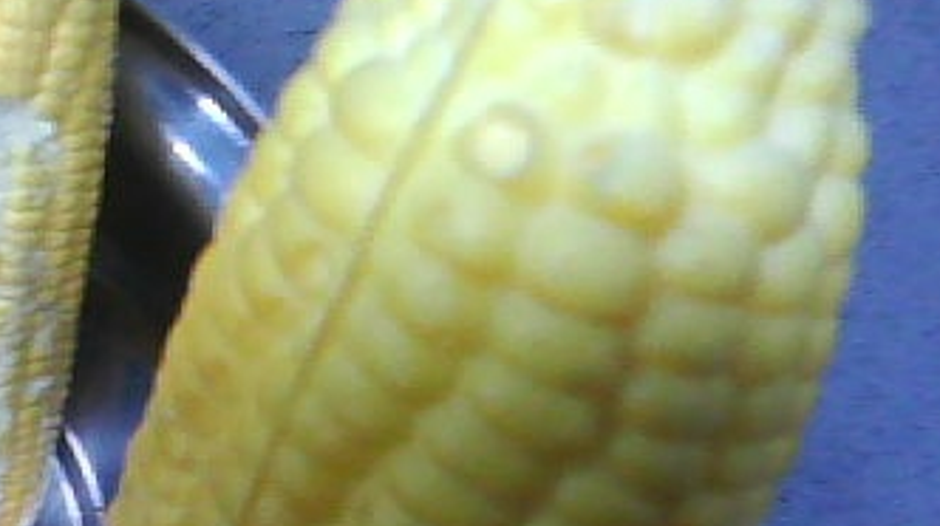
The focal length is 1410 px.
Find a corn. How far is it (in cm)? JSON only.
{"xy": [468, 442], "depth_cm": 8.2}
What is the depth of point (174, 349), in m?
0.101
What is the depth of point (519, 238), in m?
0.078
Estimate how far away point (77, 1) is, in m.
0.219
